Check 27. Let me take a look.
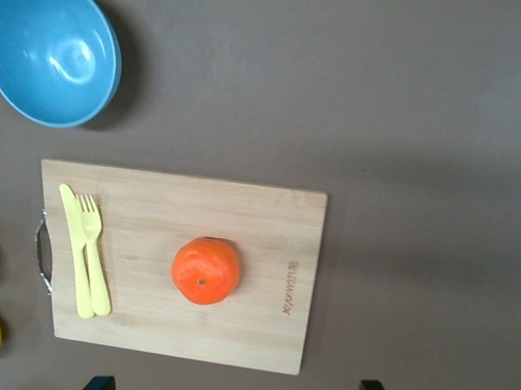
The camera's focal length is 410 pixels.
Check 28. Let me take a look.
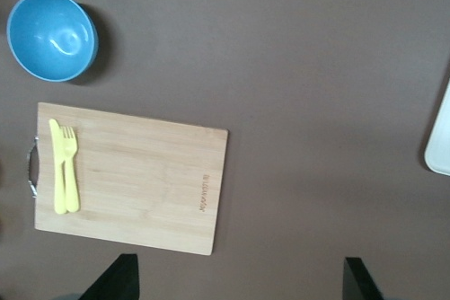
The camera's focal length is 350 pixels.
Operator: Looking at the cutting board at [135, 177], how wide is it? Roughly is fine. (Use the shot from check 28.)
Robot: ~329 millimeters
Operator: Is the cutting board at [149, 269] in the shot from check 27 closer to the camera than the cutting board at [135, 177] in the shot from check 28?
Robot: yes
